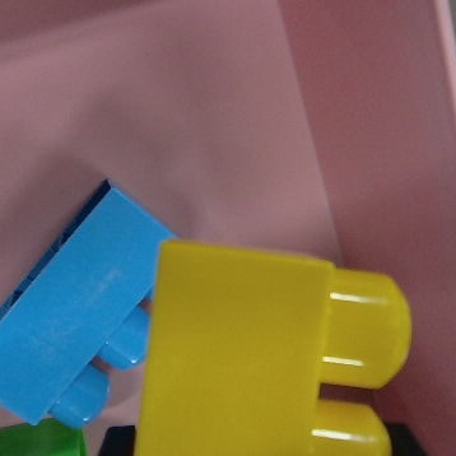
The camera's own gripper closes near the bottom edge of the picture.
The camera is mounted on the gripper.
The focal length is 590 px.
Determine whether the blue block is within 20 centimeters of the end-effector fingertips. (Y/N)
Y
